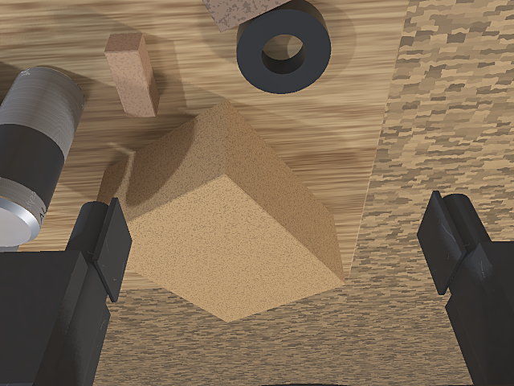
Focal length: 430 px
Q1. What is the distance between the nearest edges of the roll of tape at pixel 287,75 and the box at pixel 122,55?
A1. ~6.7 centimetres

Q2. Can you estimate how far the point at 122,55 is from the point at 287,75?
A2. ~11.9 centimetres

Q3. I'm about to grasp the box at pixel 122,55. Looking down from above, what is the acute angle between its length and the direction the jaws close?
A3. ~89°

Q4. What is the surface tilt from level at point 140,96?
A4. ~0°

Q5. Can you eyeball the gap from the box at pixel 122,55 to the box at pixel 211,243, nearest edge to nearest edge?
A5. ~3.2 centimetres

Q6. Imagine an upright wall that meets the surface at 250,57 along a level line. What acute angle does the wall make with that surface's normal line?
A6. ~0°

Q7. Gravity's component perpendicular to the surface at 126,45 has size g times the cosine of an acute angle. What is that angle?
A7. ~90°

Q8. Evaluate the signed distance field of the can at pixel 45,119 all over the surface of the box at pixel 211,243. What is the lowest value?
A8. ~6.0 centimetres

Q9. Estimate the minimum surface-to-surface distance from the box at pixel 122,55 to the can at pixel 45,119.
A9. ~3.5 centimetres

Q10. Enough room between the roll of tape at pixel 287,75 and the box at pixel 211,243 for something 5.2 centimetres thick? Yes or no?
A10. no

